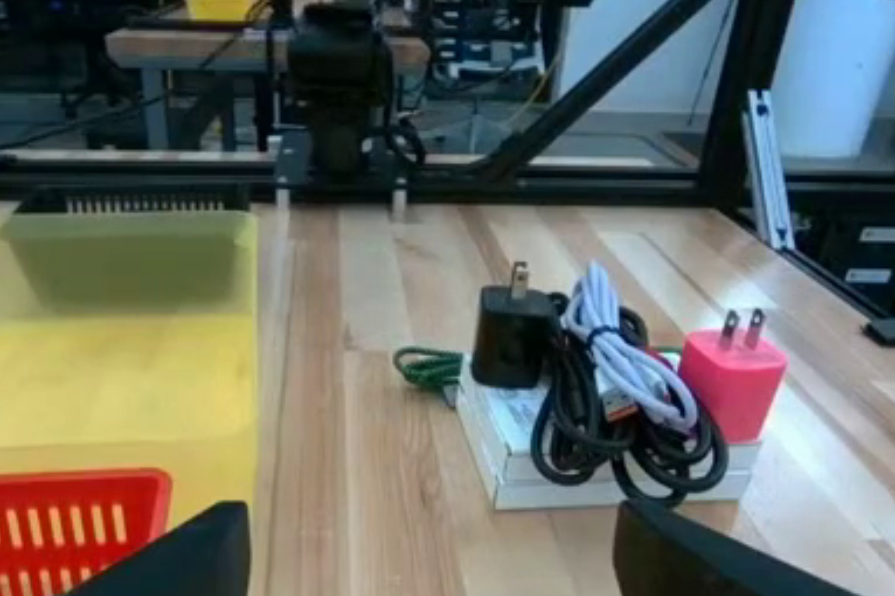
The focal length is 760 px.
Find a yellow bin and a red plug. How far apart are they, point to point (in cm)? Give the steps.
Yellow bin: at (40, 351), depth ≈ 45.5 cm
Red plug: at (730, 370), depth ≈ 30.7 cm
Gap across the image ≈ 34.6 cm
Depth gap = 45.5 - 30.7 = 14.8 cm
Total distance = √(gap across the image² + depth gap²) = √(34.6² + 14.8²) = 37.6 cm
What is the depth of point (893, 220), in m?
0.752
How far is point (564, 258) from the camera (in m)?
0.613
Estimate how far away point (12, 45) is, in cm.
456.1
